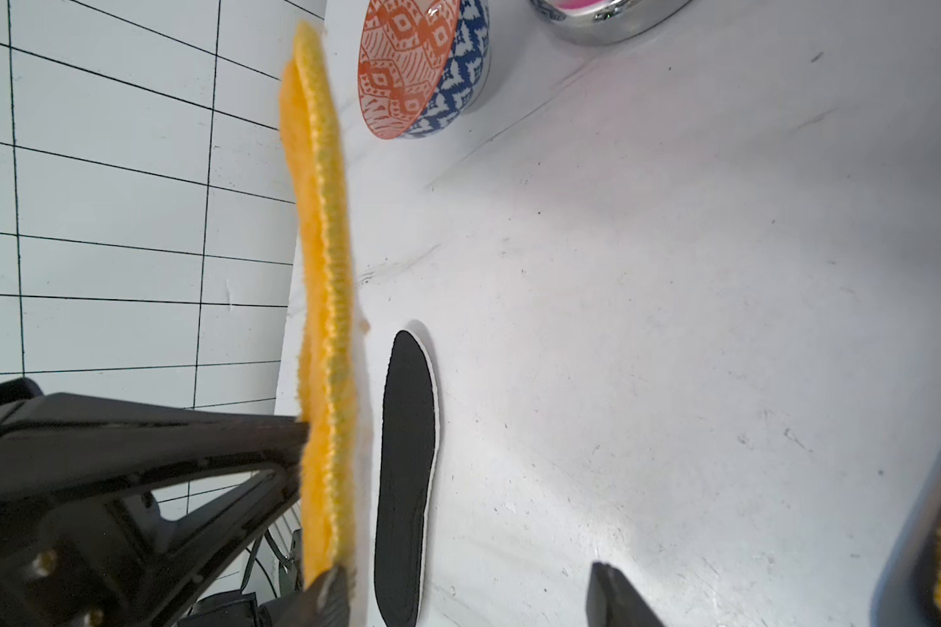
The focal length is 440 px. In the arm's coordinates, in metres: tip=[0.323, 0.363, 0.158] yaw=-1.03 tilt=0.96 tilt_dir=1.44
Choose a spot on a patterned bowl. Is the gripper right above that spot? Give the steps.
Patterned bowl: pixel (405, 70)
Where the gripper would land: (717, 486)
Offset right in the image ~ -0.183 m
Offset up in the image ~ 0.249 m
Image right, in the arm's axes = (cos(yaw), sin(yaw)) = (cos(-1.03), sin(-1.03)) = (0.515, -0.857)
Image up, in the arm's axes = (-sin(yaw), cos(yaw)) = (0.857, 0.515)
Move = offset right * image right + offset up * image up = -0.183 * (0.515, -0.857) + 0.249 * (0.857, 0.515) = (0.119, 0.285) m
Goal = tip + move = (0.323, 0.363) + (0.119, 0.285) = (0.442, 0.648) m
Length of the move = sqrt(0.119**2 + 0.285**2) = 0.309 m
Lined up (within 0.02 m)? 0.309 >= 0.02, so no
